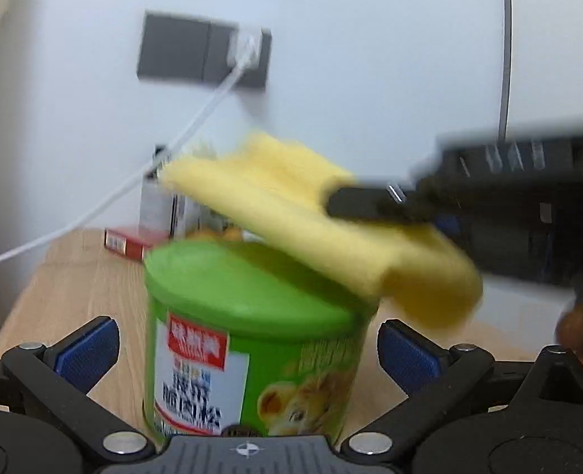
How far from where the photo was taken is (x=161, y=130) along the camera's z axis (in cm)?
47.0

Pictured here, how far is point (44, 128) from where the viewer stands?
16.30 inches

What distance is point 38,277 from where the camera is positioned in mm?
291

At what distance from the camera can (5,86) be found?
14.96 inches

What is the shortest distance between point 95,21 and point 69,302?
1.115ft

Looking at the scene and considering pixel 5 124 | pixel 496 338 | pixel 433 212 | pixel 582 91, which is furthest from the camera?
pixel 582 91

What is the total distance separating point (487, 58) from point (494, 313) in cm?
43.9

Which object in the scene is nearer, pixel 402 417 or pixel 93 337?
pixel 402 417

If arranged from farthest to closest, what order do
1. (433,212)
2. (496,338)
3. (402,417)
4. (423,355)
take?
(496,338) → (433,212) → (423,355) → (402,417)

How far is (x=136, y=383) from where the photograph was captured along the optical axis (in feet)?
0.626

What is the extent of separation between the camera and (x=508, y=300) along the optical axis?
63.6 cm

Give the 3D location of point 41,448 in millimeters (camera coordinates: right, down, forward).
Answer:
(-39, 35, 52)

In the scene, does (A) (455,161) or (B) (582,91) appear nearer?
(A) (455,161)

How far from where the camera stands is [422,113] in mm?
597

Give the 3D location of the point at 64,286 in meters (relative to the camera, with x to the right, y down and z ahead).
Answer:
(-0.172, 0.040, 0.286)

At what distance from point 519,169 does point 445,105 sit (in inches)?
22.10

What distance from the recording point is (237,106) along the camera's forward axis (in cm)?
49.7

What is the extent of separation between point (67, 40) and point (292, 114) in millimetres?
299

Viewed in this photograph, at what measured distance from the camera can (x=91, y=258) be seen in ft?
1.183

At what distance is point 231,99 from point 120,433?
479 millimetres

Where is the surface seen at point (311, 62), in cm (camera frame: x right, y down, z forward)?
(2.9, -22.8, 51.7)

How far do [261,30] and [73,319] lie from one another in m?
0.411

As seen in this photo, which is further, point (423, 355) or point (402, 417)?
point (423, 355)
